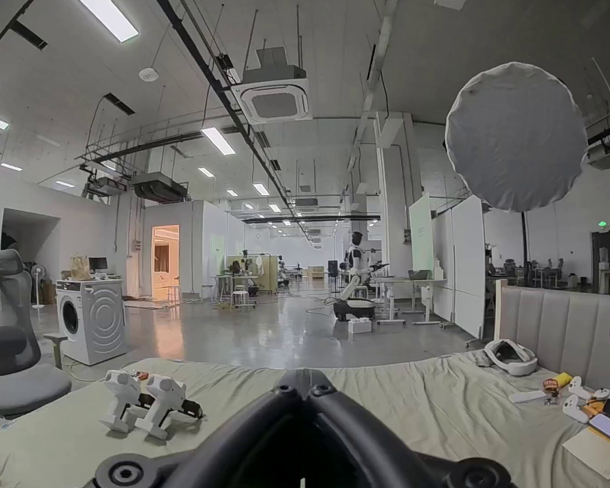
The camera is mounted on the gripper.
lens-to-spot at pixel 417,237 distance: 14.8 ft.
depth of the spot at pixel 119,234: 21.1 ft.
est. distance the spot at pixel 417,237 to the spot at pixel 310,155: 17.5 ft.
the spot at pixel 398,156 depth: 20.9 ft.
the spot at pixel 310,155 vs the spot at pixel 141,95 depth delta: 12.3 ft.
